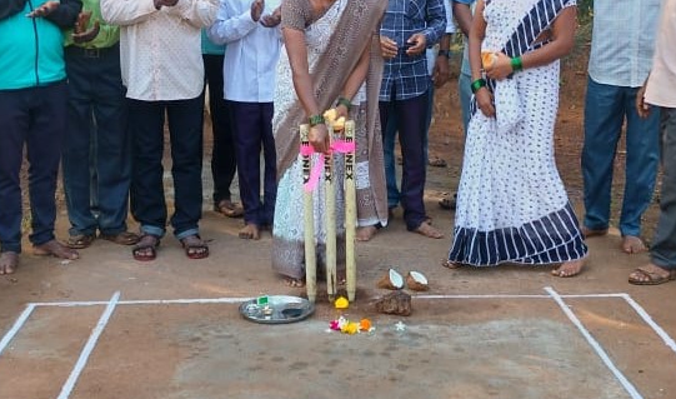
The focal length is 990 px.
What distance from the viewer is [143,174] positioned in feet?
18.2

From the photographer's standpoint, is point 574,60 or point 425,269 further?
point 574,60

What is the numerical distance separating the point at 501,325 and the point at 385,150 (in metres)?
1.99

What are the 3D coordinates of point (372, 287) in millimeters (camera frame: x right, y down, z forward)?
(174, 438, 4990)

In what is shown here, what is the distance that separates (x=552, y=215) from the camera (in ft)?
16.9

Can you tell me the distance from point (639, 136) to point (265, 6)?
2184 millimetres

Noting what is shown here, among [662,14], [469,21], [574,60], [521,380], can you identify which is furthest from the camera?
[574,60]

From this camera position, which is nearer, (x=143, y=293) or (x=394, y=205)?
(x=143, y=293)

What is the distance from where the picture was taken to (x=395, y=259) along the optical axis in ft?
17.8

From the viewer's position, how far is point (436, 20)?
5.67 m

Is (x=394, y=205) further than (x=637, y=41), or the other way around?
(x=394, y=205)

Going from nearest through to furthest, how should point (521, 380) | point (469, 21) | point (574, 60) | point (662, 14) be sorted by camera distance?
point (521, 380)
point (662, 14)
point (469, 21)
point (574, 60)

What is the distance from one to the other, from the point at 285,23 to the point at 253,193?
1368 mm

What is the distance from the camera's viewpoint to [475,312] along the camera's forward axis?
463 cm

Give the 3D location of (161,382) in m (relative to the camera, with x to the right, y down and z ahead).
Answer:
(-0.69, 0.71, 3.84)

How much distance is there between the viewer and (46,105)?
5.12 m

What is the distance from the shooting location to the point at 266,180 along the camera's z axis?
239 inches

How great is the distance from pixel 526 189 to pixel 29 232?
2.98m

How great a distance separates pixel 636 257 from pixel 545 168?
831mm

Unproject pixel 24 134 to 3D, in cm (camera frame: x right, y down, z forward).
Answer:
(-167, -34, 516)

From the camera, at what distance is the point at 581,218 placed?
6246mm

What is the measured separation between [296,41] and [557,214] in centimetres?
162

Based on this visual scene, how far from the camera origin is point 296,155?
4983mm
